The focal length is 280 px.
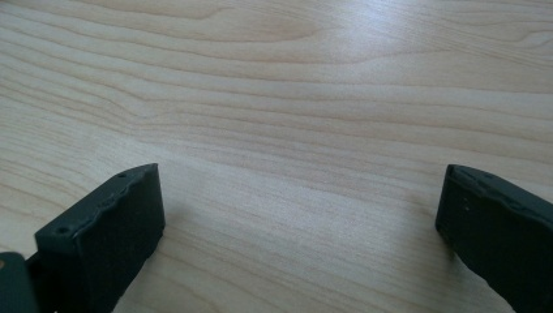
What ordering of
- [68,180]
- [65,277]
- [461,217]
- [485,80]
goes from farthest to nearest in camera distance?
[485,80]
[68,180]
[461,217]
[65,277]

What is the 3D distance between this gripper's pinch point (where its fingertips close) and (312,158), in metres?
0.009

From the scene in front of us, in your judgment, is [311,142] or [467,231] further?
[311,142]

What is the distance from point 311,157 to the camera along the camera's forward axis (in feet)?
0.35

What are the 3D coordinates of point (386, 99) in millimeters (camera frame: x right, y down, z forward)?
(47, -24, 120)

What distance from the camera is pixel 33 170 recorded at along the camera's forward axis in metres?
0.10

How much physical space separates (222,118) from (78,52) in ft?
0.26

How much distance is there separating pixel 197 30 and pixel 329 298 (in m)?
0.13

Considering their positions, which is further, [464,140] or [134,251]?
[464,140]

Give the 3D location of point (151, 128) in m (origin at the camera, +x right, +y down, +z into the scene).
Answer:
(-0.050, -0.011, 0.113)

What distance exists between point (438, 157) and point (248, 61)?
8.9cm

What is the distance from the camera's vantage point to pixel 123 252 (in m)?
0.07

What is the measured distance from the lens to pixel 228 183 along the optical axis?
0.336 feet

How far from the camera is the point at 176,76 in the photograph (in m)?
0.12

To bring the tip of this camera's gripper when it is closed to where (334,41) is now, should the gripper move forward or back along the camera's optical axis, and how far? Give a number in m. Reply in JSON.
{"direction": "forward", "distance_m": 0.023}

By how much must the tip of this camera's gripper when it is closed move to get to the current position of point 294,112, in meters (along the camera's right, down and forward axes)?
(-0.001, -0.024, 0.004)

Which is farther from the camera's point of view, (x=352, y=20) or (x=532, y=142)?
(x=352, y=20)

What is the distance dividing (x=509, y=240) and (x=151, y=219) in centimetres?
8.6

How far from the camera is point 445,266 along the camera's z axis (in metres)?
0.09

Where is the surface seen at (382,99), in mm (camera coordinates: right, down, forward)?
(45, -24, 120)

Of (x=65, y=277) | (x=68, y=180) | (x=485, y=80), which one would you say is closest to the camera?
(x=65, y=277)

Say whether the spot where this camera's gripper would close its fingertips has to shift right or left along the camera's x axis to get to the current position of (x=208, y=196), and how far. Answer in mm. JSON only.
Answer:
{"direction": "left", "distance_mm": 33}

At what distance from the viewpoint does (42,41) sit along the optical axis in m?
0.14

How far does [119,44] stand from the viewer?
134mm

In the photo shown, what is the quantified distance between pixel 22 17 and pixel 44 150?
0.09m

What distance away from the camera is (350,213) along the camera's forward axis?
98 millimetres

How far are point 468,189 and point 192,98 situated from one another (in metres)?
0.10
